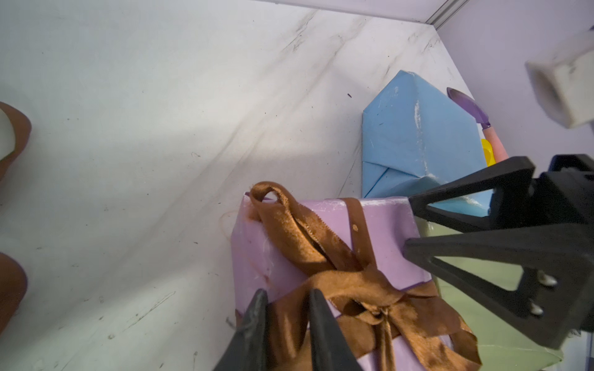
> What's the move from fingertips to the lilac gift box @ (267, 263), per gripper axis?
Left by 1.3 cm, up by 0.8 cm and forward by 1.3 cm.
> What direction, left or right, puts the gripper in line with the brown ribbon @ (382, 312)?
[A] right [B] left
[A] right
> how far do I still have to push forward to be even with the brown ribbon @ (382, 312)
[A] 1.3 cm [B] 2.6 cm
[A] 1.3 cm
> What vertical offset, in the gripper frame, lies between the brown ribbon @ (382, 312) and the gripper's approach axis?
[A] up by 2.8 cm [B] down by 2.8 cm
[B] down by 2.8 cm
